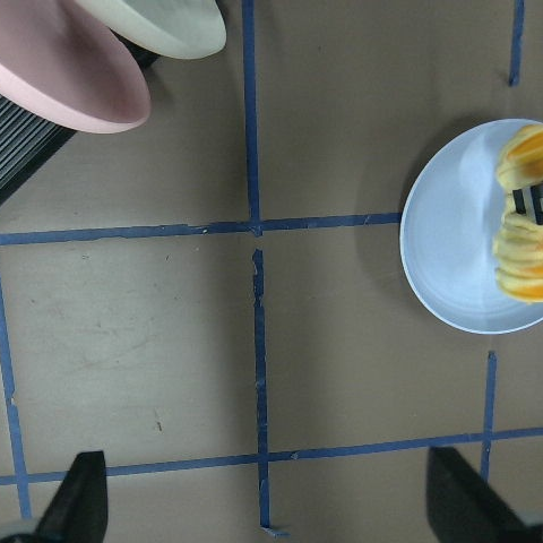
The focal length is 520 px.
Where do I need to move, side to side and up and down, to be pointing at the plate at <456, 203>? Move 208 mm right and 86 mm up.
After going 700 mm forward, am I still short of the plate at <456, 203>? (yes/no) No.
